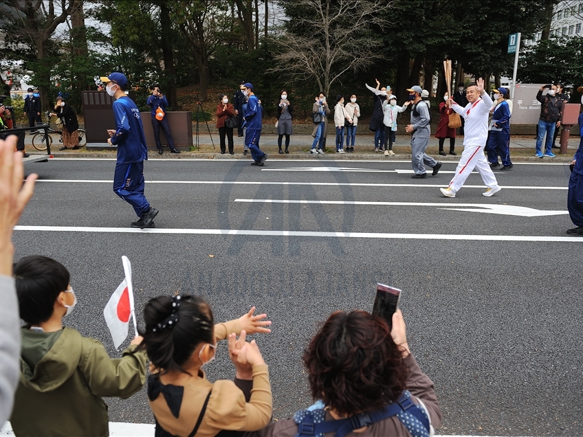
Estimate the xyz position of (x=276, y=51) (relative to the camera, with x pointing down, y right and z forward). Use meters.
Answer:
(-7.59, -0.67, 22.67)

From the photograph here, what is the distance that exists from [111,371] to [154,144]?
48.5ft

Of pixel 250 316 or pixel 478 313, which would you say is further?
pixel 478 313

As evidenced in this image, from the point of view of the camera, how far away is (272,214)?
26.3 feet

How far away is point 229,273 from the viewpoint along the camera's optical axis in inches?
217

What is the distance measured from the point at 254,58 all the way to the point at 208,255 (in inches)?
779

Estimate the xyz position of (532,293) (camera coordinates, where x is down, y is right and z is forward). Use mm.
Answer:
(747, 2391, 4990)

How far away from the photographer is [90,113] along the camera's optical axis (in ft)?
52.3

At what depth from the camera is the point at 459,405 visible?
129 inches

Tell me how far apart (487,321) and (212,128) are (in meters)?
18.1

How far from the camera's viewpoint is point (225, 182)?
10767mm

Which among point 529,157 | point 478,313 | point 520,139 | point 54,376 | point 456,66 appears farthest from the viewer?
point 456,66

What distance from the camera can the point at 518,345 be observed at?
4.01 metres

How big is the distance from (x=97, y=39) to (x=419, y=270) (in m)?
22.2

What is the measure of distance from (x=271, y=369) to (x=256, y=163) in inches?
396

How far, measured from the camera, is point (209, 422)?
185 centimetres

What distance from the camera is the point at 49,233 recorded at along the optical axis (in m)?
7.03

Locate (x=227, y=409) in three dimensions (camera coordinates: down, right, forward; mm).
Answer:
(702, -237, 1838)

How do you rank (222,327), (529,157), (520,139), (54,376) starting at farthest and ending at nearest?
(520,139) > (529,157) > (222,327) > (54,376)

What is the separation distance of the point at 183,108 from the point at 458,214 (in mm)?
19845

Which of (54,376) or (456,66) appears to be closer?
(54,376)

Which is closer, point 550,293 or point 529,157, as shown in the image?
point 550,293

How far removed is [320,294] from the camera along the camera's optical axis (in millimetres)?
4968
